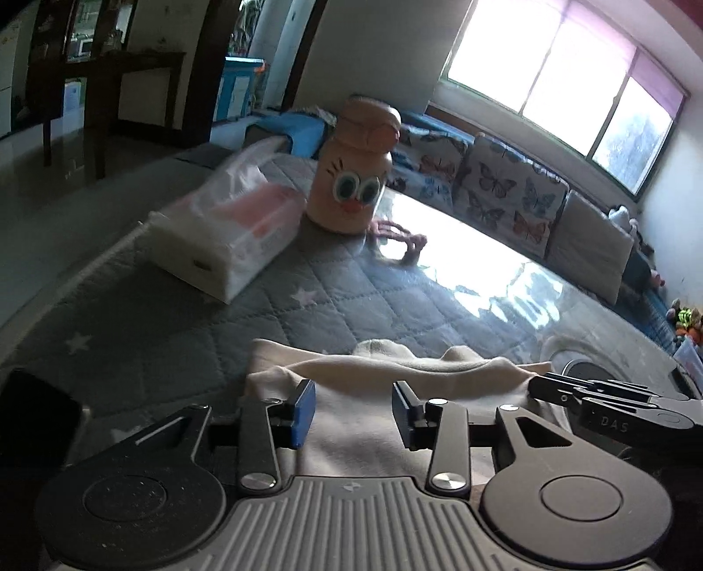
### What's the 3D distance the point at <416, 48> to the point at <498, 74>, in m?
Approx. 0.99 metres

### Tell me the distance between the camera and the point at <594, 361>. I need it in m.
Approx. 0.38 metres

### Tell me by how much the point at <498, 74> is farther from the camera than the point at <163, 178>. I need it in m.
Approx. 0.27 metres

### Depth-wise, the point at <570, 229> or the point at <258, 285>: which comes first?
The point at <258, 285>

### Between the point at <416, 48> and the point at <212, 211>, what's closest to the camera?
The point at <212, 211>

